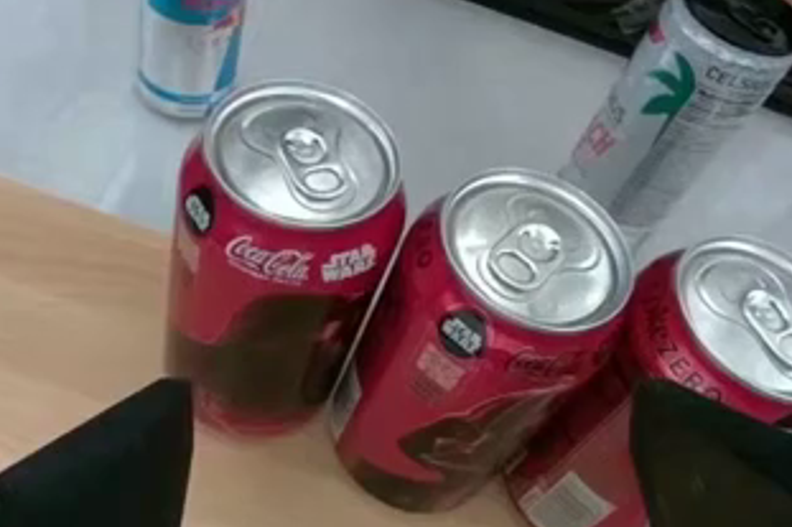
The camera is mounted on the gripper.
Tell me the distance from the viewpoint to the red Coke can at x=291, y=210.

21 cm

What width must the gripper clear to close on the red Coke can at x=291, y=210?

6 cm

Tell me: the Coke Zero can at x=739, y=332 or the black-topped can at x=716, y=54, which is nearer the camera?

the Coke Zero can

